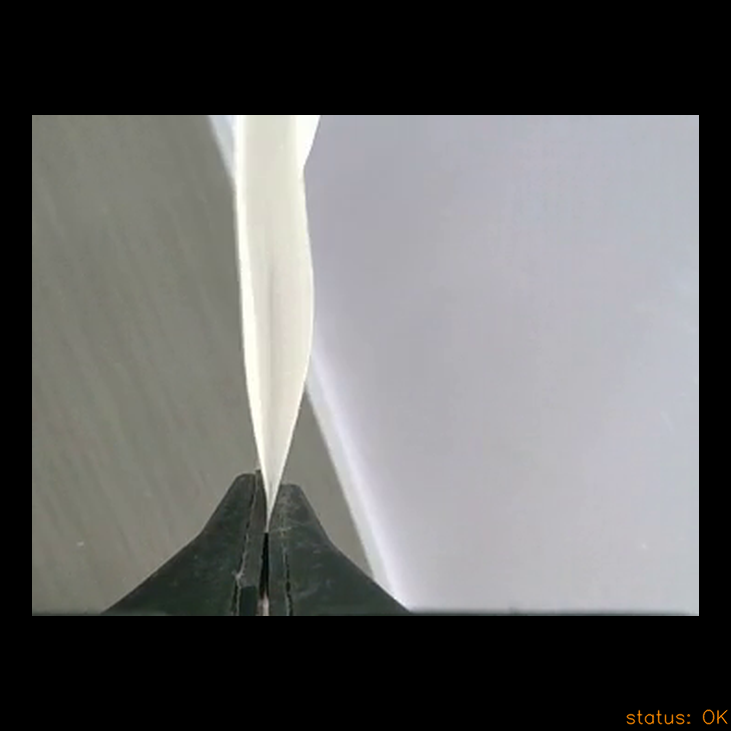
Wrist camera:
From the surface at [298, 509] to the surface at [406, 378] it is 53.7 cm.
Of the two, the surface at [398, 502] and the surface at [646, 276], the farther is the surface at [398, 502].
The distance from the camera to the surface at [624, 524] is 59.5 cm.
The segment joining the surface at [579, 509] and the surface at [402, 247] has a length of 26.0 cm.
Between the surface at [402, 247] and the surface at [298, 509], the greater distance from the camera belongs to the surface at [402, 247].
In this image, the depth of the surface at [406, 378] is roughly 65.6 cm.
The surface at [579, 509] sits 61.1 cm from the camera.
